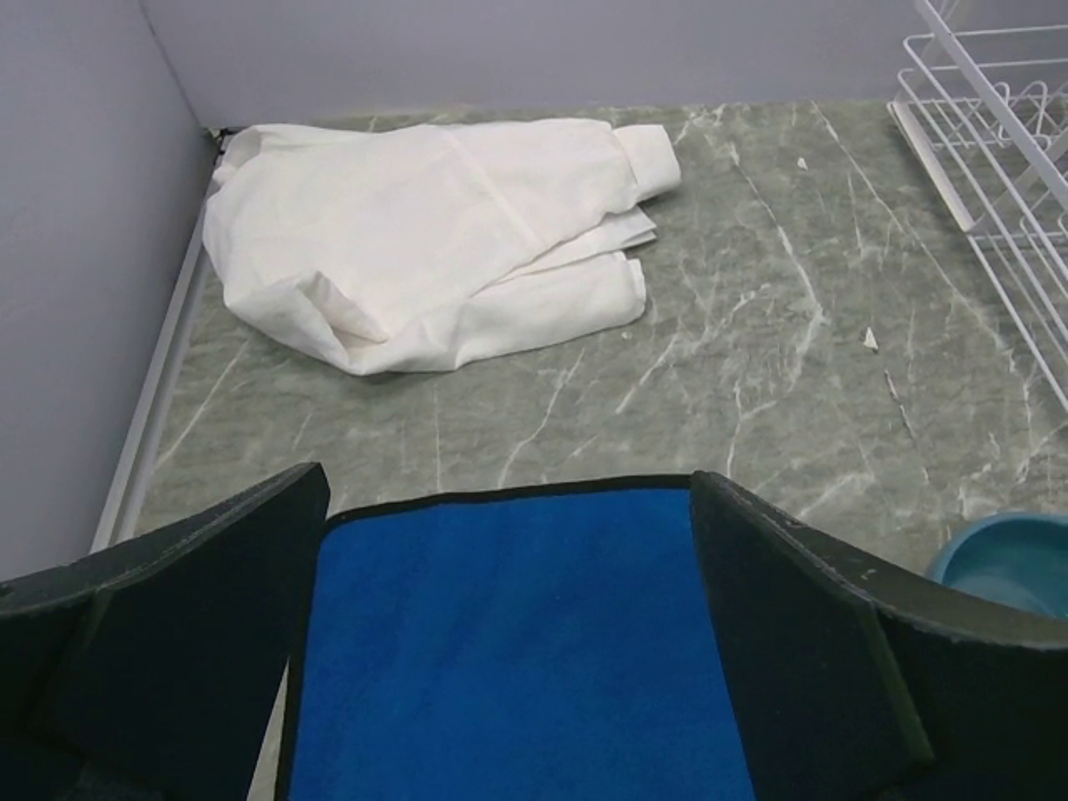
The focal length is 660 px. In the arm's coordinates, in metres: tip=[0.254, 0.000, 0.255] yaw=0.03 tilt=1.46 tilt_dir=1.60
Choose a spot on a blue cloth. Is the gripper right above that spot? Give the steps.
Blue cloth: at (513, 649)
Where the gripper would land: (526, 680)
Error right in the image ≈ -0.008 m
Error up in the image ≈ 0.015 m
Image right, in the arm's axes = (cos(yaw), sin(yaw)) = (cos(0.03), sin(0.03)) = (1.000, 0.030)
Image up, in the arm's axes = (-sin(yaw), cos(yaw)) = (-0.030, 1.000)
Move = error right × image right + error up × image up = -0.008 × (1.000, 0.030) + 0.015 × (-0.030, 1.000) = (-0.008, 0.015) m
New position = tip + move = (0.254, 0.000) + (-0.008, 0.015) = (0.246, 0.015) m
Length of the move = √((-0.008)² + 0.015²) = 0.017 m
Lined up (within 0.02 m)? 0.017 < 0.02, so yes
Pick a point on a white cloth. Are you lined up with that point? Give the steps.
White cloth: at (424, 246)
Where the gripper would land: (526, 680)
Error right in the image ≈ -0.082 m
Error up in the image ≈ 0.307 m
Image right, in the arm's axes = (cos(yaw), sin(yaw)) = (cos(0.03), sin(0.03)) = (1.000, 0.030)
Image up, in the arm's axes = (-sin(yaw), cos(yaw)) = (-0.030, 1.000)
Move = error right × image right + error up × image up = -0.082 × (1.000, 0.030) + 0.307 × (-0.030, 1.000) = (-0.091, 0.305) m
New position = tip + move = (0.254, 0.000) + (-0.091, 0.305) = (0.163, 0.305) m
Length of the move = √((-0.091)² + 0.305²) = 0.318 m
Lined up (within 0.02 m)? 0.318 ≥ 0.02, so no
